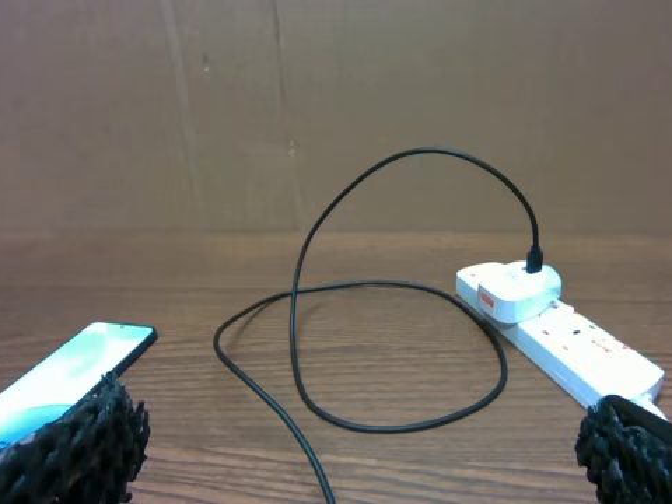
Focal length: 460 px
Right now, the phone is 397 mm from the gripper tips.
